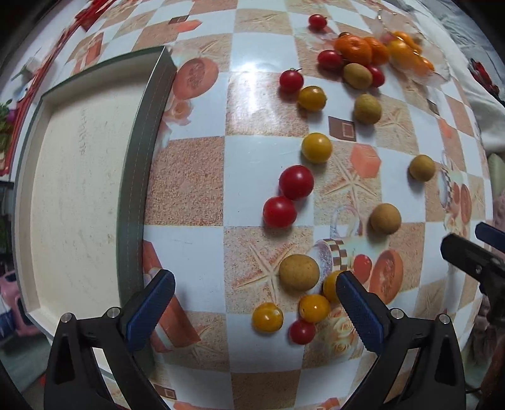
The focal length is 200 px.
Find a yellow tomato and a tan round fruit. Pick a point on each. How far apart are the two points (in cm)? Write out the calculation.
Yellow tomato: at (314, 306), depth ≈ 11.6 cm
Tan round fruit: at (299, 271), depth ≈ 11.3 cm
Offset across the image ≈ 3.1 cm
Depth offset = 11.6 - 11.3 = 0.3 cm
Total distance = √(offset across the image² + depth offset²) = √(3.1² + 0.3²) = 3.1 cm
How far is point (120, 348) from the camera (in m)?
0.04
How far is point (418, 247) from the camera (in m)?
0.14
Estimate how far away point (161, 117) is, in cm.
13.2
